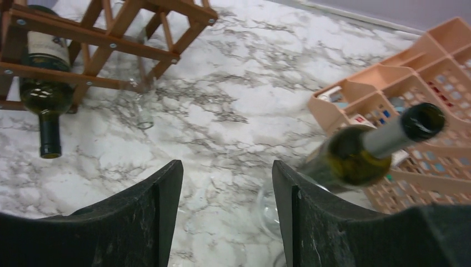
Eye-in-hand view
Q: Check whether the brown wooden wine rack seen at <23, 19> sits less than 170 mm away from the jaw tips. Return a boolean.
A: false
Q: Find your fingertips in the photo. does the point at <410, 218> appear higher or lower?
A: lower
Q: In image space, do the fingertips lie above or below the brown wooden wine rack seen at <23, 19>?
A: below
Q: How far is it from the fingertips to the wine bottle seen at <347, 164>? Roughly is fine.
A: 7 in
